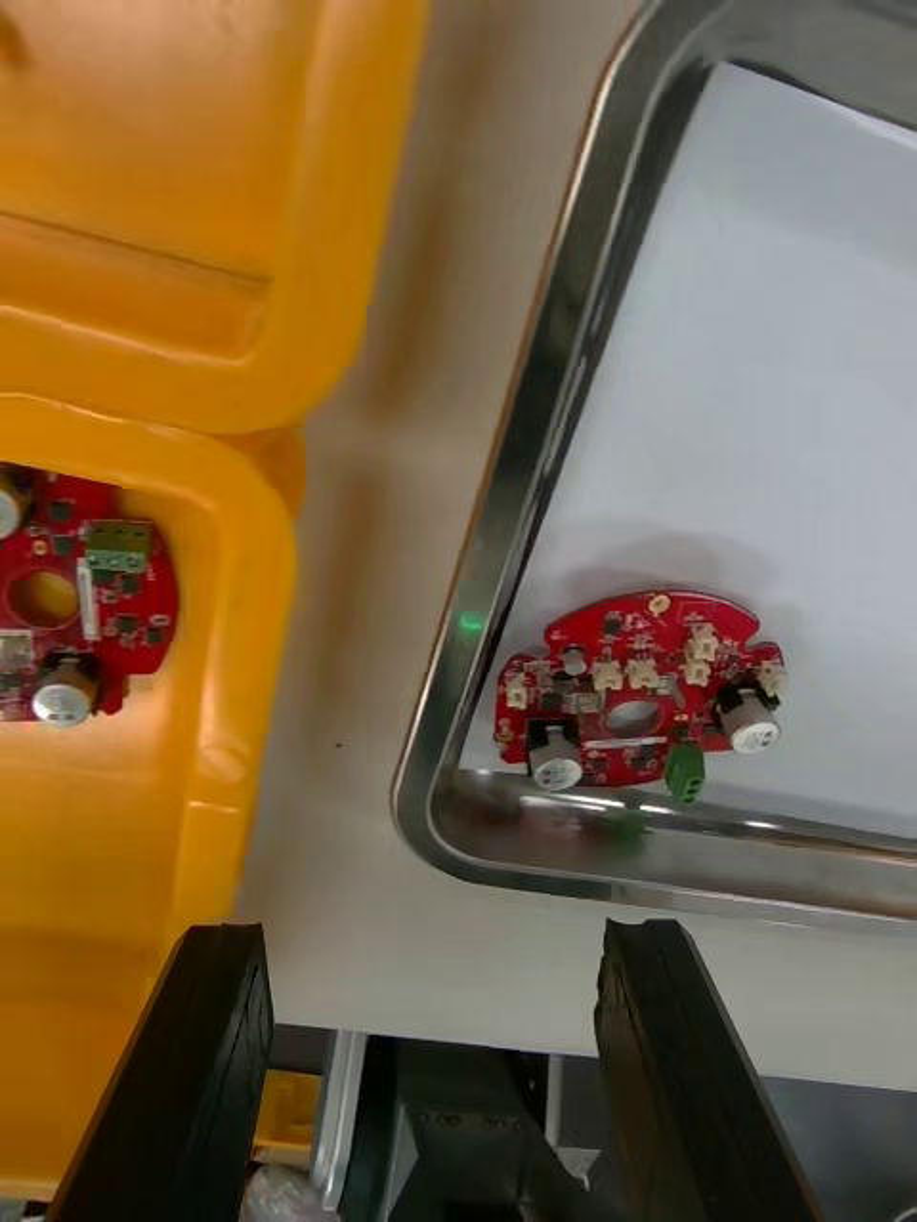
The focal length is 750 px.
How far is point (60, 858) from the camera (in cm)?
28.0
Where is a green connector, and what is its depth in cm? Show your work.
Position in the image: (686, 766)
Opposite edges: (684, 743), (684, 804)
Apparent span = 804 - 743 = 61 px
Real span ~ 2.1 cm
Depth = focal length * real span / apparent span = 750 * 2.1 / 61 = 25.8 cm
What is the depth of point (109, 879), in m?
0.29
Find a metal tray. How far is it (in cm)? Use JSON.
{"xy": [650, 90], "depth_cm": 14.6}
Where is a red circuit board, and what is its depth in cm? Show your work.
Position in the image: (654, 652)
Opposite edges: (500, 744), (753, 637)
Apparent span = sqrt((753 - 500)**2 + (744 - 637)**2) = 275 px
Real span ~ 8.8 cm
Depth = focal length * real span / apparent span = 750 * 8.8 / 275 = 24.0 cm
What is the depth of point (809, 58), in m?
0.16
